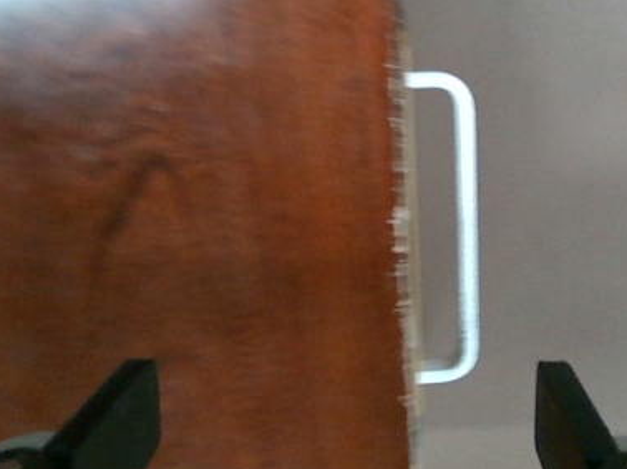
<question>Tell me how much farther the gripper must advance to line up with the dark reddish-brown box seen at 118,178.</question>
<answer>Around 10.4 cm forward.</answer>
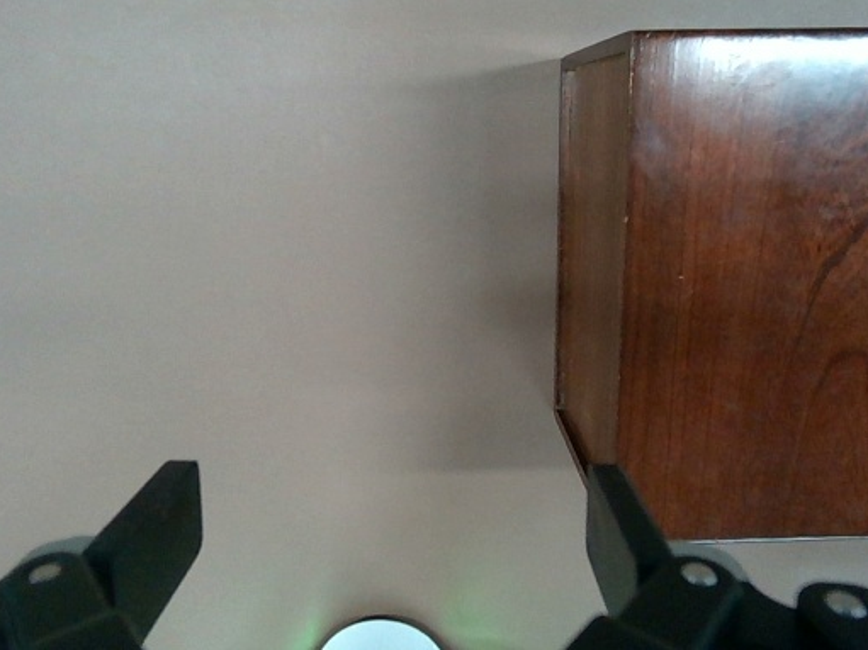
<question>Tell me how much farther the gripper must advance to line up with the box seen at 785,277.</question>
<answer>Around 25.7 cm forward.</answer>
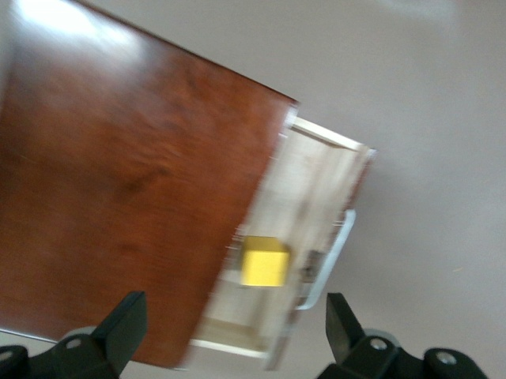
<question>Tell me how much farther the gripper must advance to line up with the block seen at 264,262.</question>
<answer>Around 22.3 cm forward.</answer>
